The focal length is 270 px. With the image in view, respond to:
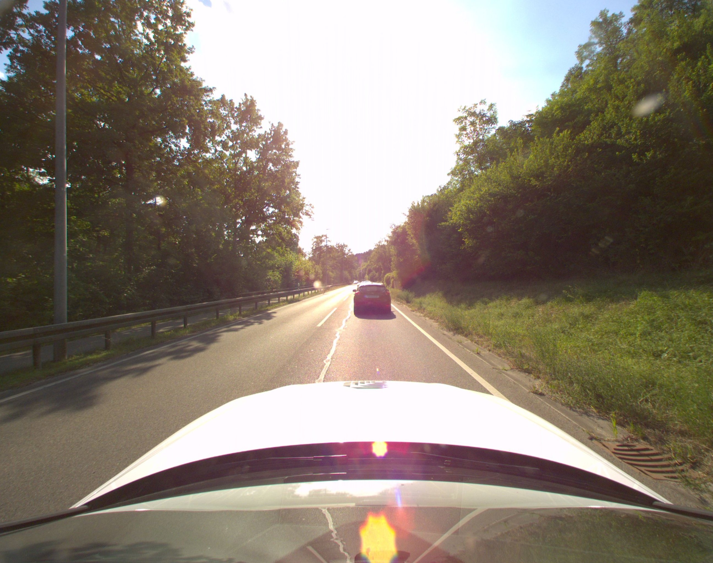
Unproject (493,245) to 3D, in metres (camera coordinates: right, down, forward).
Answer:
(6.09, -1.59, 12.36)

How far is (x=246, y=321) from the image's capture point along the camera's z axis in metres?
10.4

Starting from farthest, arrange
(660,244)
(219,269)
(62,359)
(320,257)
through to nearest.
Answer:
(320,257) → (219,269) → (660,244) → (62,359)

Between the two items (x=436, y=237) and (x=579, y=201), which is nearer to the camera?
(x=579, y=201)

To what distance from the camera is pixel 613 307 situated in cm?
577

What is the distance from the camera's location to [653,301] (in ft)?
17.3

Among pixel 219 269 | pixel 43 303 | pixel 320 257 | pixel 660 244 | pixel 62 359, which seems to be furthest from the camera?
pixel 320 257

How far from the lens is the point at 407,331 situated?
311 inches

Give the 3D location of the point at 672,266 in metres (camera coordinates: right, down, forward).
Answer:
(7.95, -0.33, 6.82)

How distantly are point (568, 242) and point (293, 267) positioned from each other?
91.6 ft

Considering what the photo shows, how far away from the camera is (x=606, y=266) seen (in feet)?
27.7

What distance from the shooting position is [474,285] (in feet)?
48.7

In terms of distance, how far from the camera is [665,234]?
27.4 ft

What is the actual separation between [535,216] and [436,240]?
8586 millimetres

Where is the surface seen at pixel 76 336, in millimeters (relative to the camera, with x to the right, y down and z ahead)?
(-5769, 1135, 5403)

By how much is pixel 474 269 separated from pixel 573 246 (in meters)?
6.15

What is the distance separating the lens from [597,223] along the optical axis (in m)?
9.04

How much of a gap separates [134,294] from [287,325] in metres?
6.86

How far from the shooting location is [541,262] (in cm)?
1158

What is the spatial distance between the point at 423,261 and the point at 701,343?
2320cm

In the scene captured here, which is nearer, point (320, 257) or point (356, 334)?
point (356, 334)

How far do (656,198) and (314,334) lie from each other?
10.1 meters

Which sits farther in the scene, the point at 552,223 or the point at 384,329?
the point at 552,223
